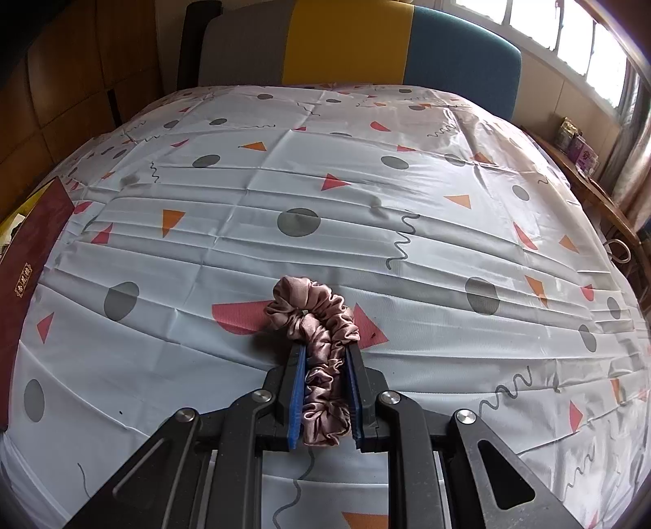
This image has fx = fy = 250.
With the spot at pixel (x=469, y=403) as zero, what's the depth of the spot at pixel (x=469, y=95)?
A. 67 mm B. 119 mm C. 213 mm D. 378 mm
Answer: D
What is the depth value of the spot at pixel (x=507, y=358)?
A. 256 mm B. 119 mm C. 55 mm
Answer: B
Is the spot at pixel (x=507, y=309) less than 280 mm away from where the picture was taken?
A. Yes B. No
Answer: A
